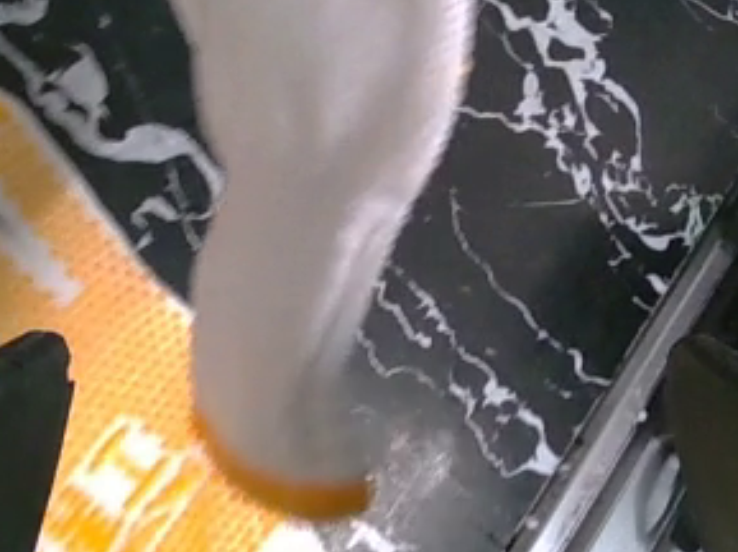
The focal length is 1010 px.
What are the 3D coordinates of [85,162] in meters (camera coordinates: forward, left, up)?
(0.297, 0.084, 0.034)

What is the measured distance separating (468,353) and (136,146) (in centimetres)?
12.8

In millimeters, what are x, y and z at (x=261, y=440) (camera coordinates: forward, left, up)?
(175, 19, -28)

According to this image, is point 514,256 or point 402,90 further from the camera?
point 514,256

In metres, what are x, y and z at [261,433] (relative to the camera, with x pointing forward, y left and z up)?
(0.175, 0.019, -0.027)

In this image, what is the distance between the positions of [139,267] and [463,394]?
116mm

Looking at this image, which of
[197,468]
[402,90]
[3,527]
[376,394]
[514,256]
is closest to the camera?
[3,527]

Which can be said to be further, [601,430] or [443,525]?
[601,430]

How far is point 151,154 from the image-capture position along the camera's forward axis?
30.6 centimetres

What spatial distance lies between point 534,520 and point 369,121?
8.62 inches

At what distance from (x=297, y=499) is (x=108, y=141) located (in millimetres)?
164

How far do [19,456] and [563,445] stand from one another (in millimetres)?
247

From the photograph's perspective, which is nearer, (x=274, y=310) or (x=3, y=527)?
(x=3, y=527)

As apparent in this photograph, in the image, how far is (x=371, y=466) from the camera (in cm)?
31.9

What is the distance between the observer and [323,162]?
16.3 centimetres

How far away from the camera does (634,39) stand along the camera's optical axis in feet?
1.297

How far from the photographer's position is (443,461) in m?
0.329

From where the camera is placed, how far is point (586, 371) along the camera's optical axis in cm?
35.8

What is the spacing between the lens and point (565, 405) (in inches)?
13.87

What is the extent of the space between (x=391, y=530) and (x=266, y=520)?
0.046m

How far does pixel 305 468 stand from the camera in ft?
0.566

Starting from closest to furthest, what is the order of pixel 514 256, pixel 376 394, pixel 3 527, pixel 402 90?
pixel 3 527 → pixel 402 90 → pixel 376 394 → pixel 514 256

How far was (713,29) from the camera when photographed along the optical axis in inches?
16.31
